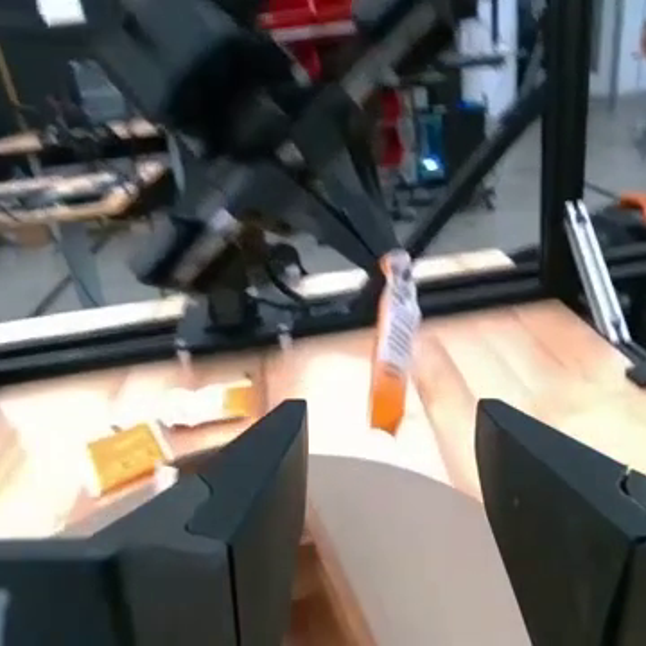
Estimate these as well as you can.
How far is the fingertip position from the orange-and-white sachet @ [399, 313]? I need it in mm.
122 mm.

